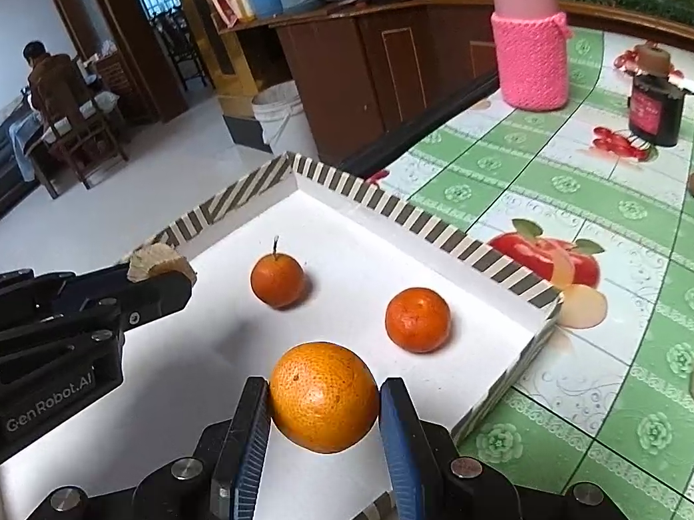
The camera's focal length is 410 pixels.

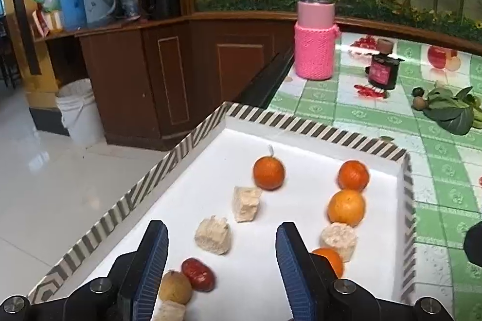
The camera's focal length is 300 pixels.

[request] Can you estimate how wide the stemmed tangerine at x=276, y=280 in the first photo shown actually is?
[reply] 0.031 metres
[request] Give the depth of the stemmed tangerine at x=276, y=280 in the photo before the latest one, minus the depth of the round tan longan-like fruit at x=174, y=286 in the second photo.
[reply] 0.050 metres
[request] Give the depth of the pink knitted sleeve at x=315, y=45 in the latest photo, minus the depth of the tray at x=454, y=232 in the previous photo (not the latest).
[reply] 0.278 metres
